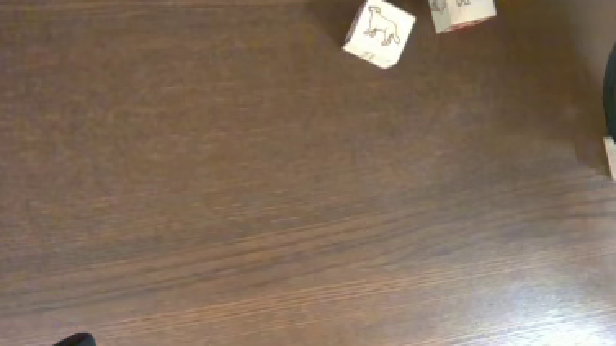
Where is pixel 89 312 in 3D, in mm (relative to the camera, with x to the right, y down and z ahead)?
(-127, 82, 325)

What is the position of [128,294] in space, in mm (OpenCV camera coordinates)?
(-105, 72, 327)

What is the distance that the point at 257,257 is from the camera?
13.10 inches

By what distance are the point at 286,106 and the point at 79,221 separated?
0.450 ft

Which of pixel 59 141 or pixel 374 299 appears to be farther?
pixel 374 299

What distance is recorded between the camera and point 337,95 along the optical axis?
331mm

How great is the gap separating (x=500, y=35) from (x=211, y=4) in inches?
7.27

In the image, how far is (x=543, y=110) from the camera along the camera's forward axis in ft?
1.131

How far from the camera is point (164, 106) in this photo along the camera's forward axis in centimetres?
32.2

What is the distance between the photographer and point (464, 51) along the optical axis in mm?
337

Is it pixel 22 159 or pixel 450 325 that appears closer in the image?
pixel 22 159

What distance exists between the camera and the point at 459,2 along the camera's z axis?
303 millimetres

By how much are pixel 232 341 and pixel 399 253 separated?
118 mm

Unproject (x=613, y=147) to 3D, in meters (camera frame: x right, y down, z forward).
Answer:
(0.214, -0.018, 0.350)

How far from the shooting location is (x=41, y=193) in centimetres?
31.9

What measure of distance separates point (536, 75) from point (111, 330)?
0.313 metres

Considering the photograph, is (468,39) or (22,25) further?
(468,39)

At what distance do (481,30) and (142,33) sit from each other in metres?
0.209

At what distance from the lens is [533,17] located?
0.340 metres

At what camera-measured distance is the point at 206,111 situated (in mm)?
325
